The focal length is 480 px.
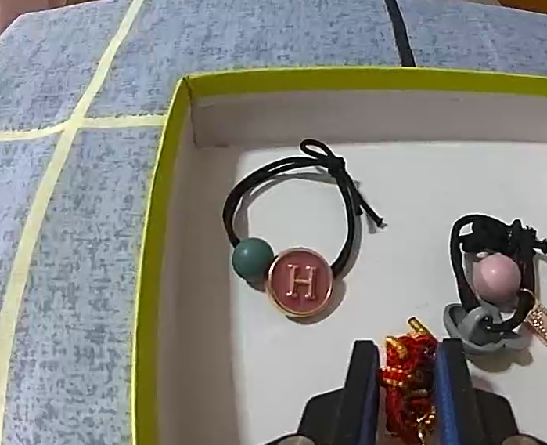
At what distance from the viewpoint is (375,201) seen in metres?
0.167

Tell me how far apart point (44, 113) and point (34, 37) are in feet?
0.277

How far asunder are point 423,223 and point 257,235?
57 mm

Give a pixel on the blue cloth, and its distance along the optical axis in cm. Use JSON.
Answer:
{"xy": [44, 59], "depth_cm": 23.5}

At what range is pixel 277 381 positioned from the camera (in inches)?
5.10

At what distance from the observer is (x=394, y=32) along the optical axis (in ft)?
0.783

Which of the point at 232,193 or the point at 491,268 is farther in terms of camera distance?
the point at 232,193

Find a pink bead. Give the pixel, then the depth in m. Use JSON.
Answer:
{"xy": [494, 280], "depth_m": 0.131}

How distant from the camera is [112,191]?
0.176 m

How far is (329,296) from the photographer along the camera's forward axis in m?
0.145

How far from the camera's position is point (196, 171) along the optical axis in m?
0.172

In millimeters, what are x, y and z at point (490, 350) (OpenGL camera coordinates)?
(63, -39, -128)

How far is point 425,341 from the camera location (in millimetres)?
116

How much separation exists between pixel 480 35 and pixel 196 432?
0.241m

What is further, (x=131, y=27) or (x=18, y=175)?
(x=131, y=27)

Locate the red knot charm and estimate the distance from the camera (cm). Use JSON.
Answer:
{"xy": [407, 384], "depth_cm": 11.0}

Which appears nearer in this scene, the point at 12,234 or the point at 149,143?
the point at 12,234

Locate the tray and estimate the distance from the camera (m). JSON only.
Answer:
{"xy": [152, 256], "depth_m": 0.125}

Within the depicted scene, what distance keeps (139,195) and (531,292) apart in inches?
5.51

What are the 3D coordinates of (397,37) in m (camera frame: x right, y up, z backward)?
(0.062, 0.098, -0.236)

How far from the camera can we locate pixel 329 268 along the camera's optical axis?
14.1 cm
